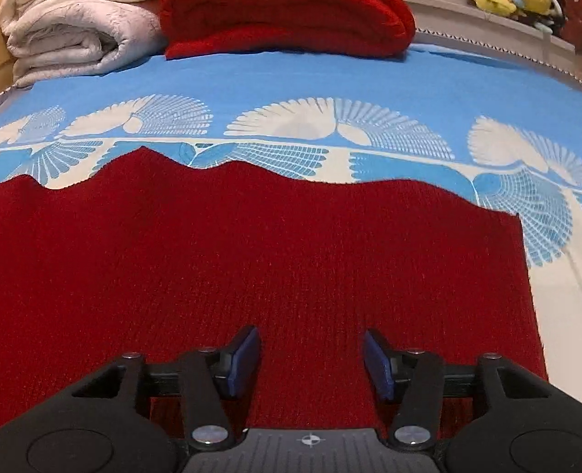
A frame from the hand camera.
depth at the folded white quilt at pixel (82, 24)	61.0 cm.
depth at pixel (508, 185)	32.3 cm.
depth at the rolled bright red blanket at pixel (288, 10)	63.2 cm.
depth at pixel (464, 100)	52.3 cm.
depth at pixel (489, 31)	97.1 cm.
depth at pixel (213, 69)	62.6 cm.
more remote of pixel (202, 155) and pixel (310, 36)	Pixel (310, 36).
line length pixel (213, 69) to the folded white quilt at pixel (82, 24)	40.8 cm.
